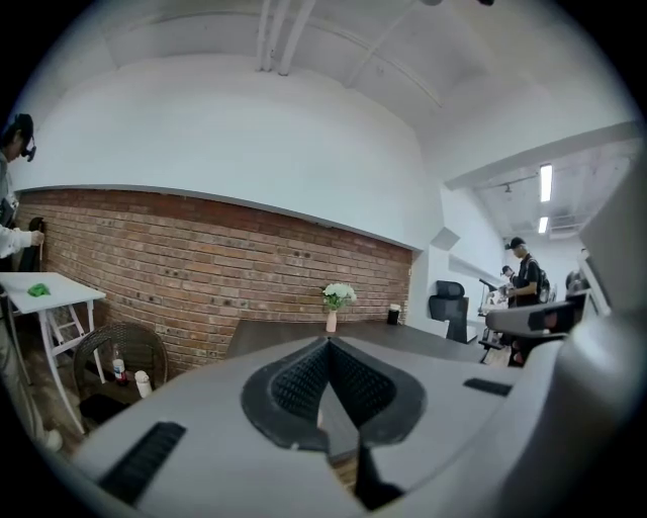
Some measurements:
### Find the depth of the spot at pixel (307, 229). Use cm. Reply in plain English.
In this image, the depth of the spot at pixel (307, 229) is roughly 101.2 cm.

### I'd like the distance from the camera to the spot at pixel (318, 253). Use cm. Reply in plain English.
Seen from the camera, the spot at pixel (318, 253) lies at a depth of 103.6 cm.

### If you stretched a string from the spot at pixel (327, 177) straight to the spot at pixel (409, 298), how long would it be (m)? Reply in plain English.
The straight-line distance between the spot at pixel (327, 177) and the spot at pixel (409, 298) is 1.313 m.

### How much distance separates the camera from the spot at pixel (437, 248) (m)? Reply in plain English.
The spot at pixel (437, 248) is at a depth of 1.322 m.

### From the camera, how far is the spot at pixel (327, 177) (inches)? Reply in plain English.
The spot at pixel (327, 177) is at a depth of 36.6 in.

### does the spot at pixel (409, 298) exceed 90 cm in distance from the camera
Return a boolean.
true

